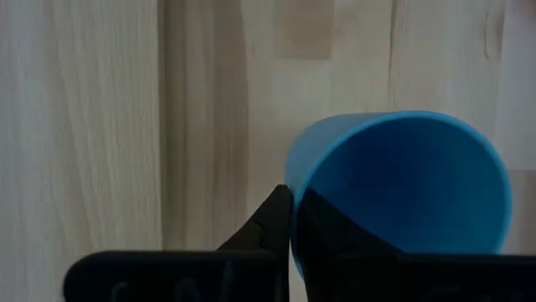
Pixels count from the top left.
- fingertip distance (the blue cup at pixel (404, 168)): 0.072 metres.
